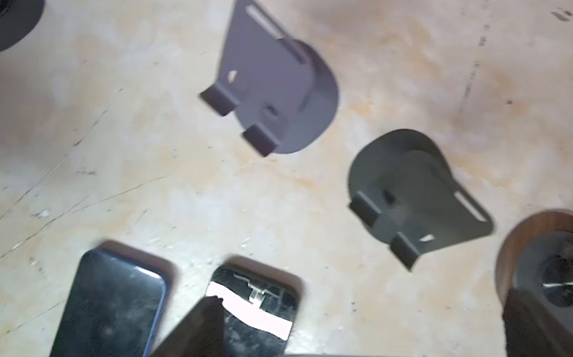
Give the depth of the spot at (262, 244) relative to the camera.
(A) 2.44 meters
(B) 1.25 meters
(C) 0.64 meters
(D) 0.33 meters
D
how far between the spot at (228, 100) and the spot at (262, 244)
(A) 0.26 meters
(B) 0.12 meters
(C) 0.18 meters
B
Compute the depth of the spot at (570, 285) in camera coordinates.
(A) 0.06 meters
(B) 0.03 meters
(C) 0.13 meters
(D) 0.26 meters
D
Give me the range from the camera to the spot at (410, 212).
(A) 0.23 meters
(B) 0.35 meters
A
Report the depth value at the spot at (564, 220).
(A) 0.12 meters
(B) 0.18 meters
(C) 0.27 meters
C
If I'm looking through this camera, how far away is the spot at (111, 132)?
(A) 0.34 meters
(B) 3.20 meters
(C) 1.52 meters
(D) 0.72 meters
A
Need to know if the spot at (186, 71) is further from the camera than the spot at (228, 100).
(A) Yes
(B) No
A
